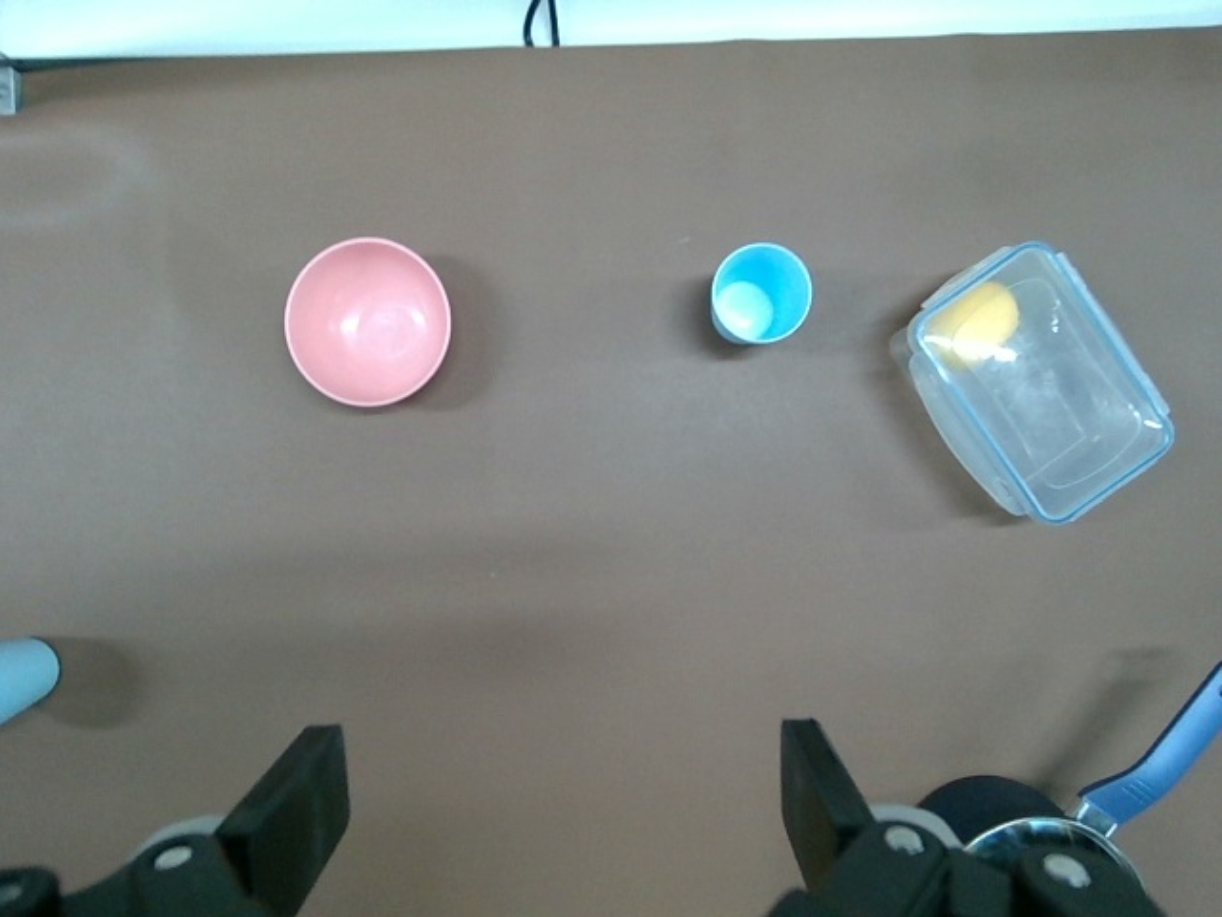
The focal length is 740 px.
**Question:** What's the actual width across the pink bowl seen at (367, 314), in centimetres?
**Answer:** 13.1 centimetres

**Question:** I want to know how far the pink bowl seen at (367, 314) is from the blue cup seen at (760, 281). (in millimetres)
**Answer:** 337 millimetres

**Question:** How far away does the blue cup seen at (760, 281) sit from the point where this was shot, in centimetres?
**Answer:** 63.1 centimetres

